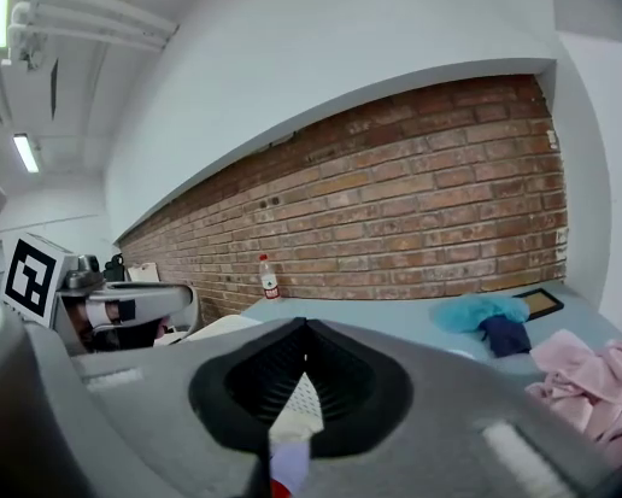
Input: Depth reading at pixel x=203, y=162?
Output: 693 mm
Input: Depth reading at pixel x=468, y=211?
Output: 452 mm
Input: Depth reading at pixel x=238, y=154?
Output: 666 mm
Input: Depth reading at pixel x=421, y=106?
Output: 419 mm
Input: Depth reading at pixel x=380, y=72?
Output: 336 mm
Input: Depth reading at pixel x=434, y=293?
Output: 559 mm
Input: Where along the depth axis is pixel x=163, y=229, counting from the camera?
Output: 1322 mm
